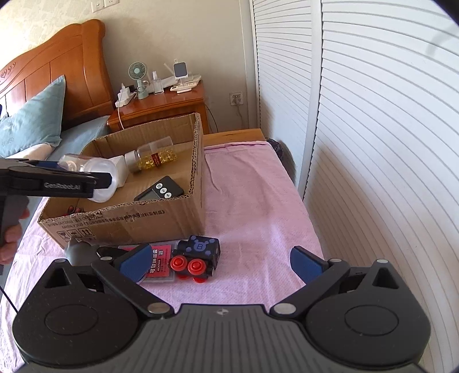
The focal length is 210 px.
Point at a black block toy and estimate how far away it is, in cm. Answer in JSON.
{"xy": [195, 257], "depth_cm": 23.1}
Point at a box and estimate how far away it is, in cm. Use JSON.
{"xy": [117, 222], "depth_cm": 24.2}
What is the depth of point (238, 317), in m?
0.05
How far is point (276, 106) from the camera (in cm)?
94.9
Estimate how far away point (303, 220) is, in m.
0.28
